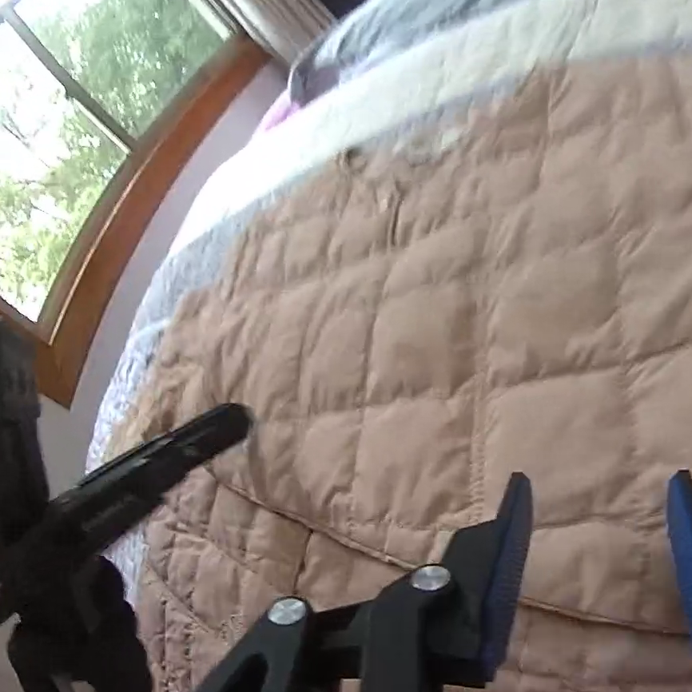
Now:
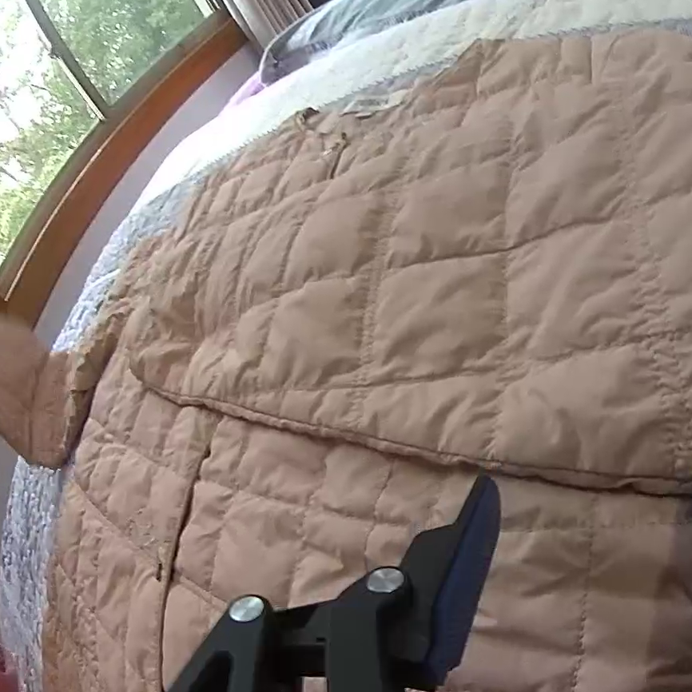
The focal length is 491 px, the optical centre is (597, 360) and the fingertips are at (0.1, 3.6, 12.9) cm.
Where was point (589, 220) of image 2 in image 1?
out of view
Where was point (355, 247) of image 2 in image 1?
[449, 360]
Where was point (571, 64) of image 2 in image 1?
[657, 98]
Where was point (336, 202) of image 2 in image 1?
[412, 293]
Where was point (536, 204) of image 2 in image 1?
[660, 310]
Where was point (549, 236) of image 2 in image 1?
[678, 350]
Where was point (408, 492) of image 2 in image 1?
[554, 646]
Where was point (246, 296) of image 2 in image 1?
[318, 398]
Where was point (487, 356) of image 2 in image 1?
[620, 499]
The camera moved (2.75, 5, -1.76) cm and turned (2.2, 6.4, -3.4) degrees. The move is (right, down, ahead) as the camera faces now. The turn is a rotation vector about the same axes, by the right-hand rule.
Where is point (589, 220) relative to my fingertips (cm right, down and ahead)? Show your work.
Match in image 1: out of view, so can't triangulate
Depth by eye ≈ 16.8 cm
Right of the camera ≈ -0.3 cm
Down from the camera ≈ -5.0 cm
From the fingertips = (right, down, depth) − fingertips = (-0.3, -5.0, 16.8) − (0.1, 3.6, 12.9) = (-0.4, -8.6, 3.9) cm
Between the fingers? no
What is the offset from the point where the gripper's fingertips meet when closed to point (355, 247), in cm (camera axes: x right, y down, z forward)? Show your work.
Match in image 1: (449, 360)
Lens distortion: too large to triangulate
Depth by eye ≈ 19.1 cm
Right of the camera ≈ -10.6 cm
Down from the camera ≈ -4.9 cm
From the fingertips = (right, down, depth) − fingertips = (-10.6, -4.9, 19.1) − (0.1, 3.6, 12.9) = (-10.7, -8.5, 6.2) cm
Between the fingers? no
